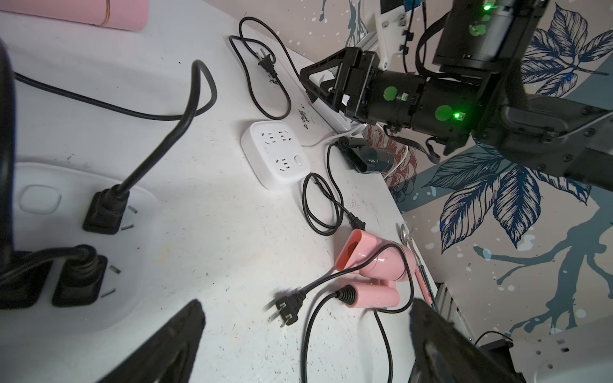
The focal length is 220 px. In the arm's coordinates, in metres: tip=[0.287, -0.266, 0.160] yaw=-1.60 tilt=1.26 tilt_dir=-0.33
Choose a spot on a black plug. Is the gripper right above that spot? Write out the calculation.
Black plug: at (288, 305)
Going straight down, the gripper lands at: (186, 337)
Gap right in the image ≈ 0.092 m
Gap up in the image ≈ 0.033 m
Image right, in the arm's axes = (cos(yaw), sin(yaw)) = (cos(-1.60), sin(-1.60)) = (-0.029, -1.000)
Image up, in the arm's axes = (-sin(yaw), cos(yaw)) = (1.000, -0.029)
Move = gap right * image right + gap up * image up = 0.092 * (-0.029, -1.000) + 0.033 * (1.000, -0.029) = (0.030, -0.093) m
New position = tip + move = (0.287, -0.266) + (0.030, -0.093) = (0.317, -0.359) m
Distance to move = sqrt(0.030^2 + (-0.093)^2) = 0.098 m
Lined up (within 0.02 m)? 0.098 >= 0.02, so no
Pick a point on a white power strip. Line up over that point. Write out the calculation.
White power strip: at (273, 150)
Going straight down, the gripper lands at: (186, 337)
Gap right in the image ≈ 0.038 m
Gap up in the image ≈ 0.211 m
Image right, in the arm's axes = (cos(yaw), sin(yaw)) = (cos(-1.60), sin(-1.60)) = (-0.029, -1.000)
Image up, in the arm's axes = (-sin(yaw), cos(yaw)) = (1.000, -0.029)
Move = gap right * image right + gap up * image up = 0.038 * (-0.029, -1.000) + 0.211 * (1.000, -0.029) = (0.210, -0.044) m
New position = tip + move = (0.287, -0.266) + (0.210, -0.044) = (0.497, -0.310) m
Distance to move = sqrt(0.210^2 + (-0.044)^2) = 0.215 m
Already lined up (within 0.02 m)? 0.215 >= 0.02, so no
